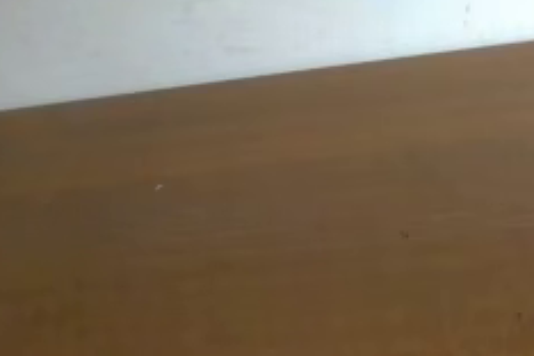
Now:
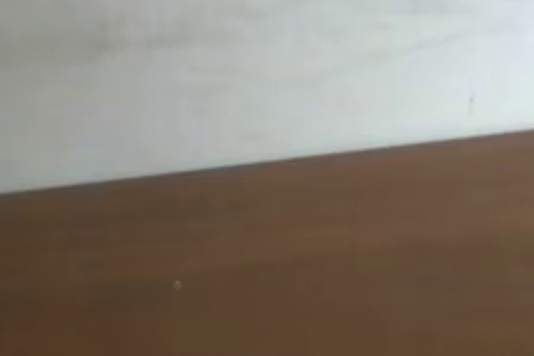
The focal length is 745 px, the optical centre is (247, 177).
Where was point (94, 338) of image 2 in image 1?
[69, 238]
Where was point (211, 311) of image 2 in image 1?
[192, 210]
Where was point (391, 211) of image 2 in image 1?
[382, 116]
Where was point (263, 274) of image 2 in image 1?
[247, 176]
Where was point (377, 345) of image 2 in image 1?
[366, 235]
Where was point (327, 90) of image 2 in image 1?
[316, 0]
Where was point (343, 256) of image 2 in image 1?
[331, 158]
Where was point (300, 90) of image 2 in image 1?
[288, 0]
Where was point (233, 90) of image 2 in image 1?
[219, 0]
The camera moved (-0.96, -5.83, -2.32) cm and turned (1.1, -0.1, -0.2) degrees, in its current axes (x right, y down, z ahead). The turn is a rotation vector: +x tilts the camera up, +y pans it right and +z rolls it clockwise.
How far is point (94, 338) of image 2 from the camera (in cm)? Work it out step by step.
Match in image 1: (69, 238)
Lens distortion: small
Corrected for the turn = (69, 238) rotated by (-1.1, 0.1, 0.2) degrees = (70, 252)
Disparity in y = 252 − 338 = -86 px
Pixels from centre = 252 − 177 = 75 px
Depth = (focal length × move down − pixels from centre × move ahead) ÷ disparity = (745 × (-5.83) − 75 × (-2.32)) ÷ (-86) = (-4343.35 − (-174)) ÷ (-86) = -4169.35 ÷ (-86) = 48.5 cm
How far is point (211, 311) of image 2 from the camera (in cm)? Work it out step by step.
Match in image 1: (192, 210)
Lens distortion: small
Corrected for the turn = (192, 210) rotated by (-1.1, 0.1, 0.2) degrees = (193, 224)
Disparity in y = 224 − 311 = -87 px
Pixels from centre = 224 − 177 = 47 px
Depth = (focal length × move down − pixels from centre × move ahead) ÷ disparity = (745 × (-5.83) − 47 × (-2.32)) ÷ (-87) = (-4343.35 − (-109.04)) ÷ (-87) = -4234.31 ÷ (-87) = 48.7 cm
